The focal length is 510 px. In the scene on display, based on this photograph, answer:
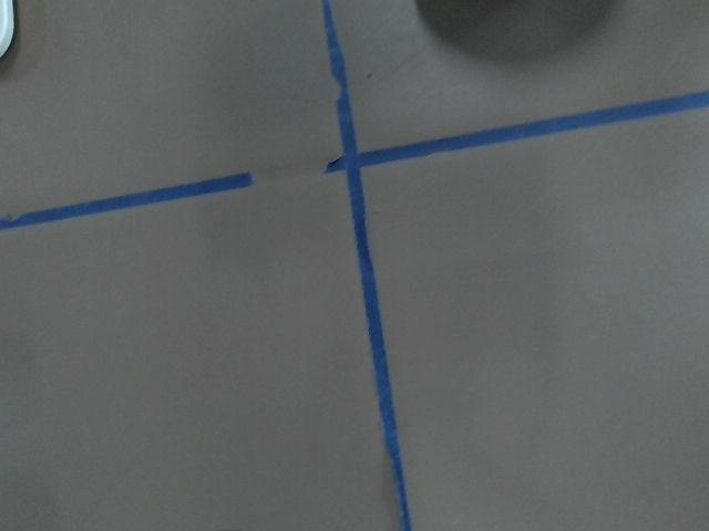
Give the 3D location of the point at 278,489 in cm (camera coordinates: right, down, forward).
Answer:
(-5.3, 15.5, 35.1)

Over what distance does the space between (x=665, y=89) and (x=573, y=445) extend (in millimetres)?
233

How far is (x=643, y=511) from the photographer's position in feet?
1.036

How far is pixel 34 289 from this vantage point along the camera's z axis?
1.262 feet

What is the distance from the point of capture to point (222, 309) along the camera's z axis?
362mm

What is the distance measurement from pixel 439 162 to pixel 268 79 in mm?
135

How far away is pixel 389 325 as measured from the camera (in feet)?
1.128

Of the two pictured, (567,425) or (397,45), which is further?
(397,45)

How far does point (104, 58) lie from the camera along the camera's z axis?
383 millimetres

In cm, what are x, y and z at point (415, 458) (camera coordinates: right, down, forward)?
(4.0, 12.9, 33.8)

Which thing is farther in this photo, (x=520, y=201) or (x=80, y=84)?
(x=80, y=84)

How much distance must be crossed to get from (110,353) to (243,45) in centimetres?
24.3

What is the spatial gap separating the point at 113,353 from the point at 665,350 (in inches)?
14.69

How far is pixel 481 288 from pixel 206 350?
7.68 inches

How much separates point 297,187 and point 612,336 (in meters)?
0.228

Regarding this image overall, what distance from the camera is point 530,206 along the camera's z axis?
1.092 feet

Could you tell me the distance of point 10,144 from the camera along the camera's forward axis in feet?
1.287

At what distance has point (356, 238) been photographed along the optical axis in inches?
13.75

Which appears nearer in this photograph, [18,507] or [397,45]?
[397,45]

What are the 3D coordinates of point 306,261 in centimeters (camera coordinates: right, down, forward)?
(-3.4, -0.2, 35.4)

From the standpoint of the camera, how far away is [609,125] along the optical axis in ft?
1.074
